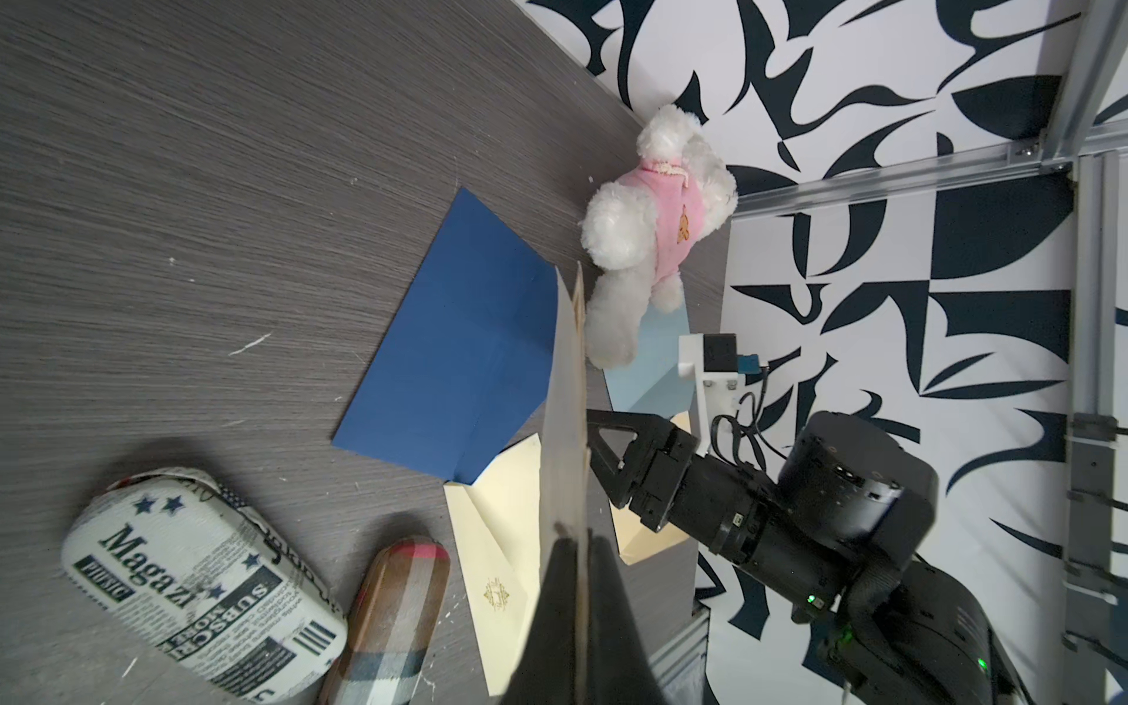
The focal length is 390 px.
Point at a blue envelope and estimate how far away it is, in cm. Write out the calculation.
Location: (452, 390)
Endpoints: (412, 469), (527, 244)
Size in pixels = √((527 − 412)² + (469 − 244)²) = 253 px
Actual size ≈ 21.9 cm
Depth = focal length × actual size ÷ size in pixels = 390 × 21.9 ÷ 253 = 33.8 cm
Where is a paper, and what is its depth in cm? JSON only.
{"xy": [648, 388], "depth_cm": 57.3}
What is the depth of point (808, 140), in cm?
58.3
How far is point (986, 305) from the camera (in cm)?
54.5
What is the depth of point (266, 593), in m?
0.228
